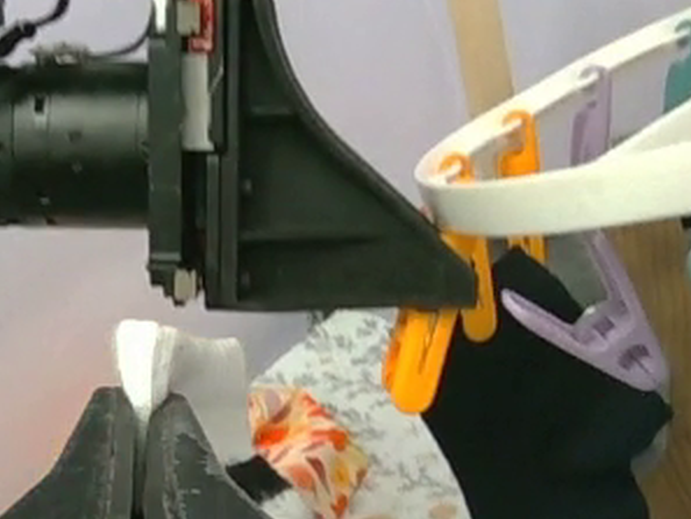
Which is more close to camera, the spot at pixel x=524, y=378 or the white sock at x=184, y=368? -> white sock at x=184, y=368
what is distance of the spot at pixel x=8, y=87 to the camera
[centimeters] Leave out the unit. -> 31.1
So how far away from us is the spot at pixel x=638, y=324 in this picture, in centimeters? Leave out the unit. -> 42.9
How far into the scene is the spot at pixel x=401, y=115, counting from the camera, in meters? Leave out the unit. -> 0.926
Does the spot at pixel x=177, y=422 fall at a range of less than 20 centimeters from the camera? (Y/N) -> Y
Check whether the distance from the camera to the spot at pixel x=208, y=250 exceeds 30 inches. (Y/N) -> N
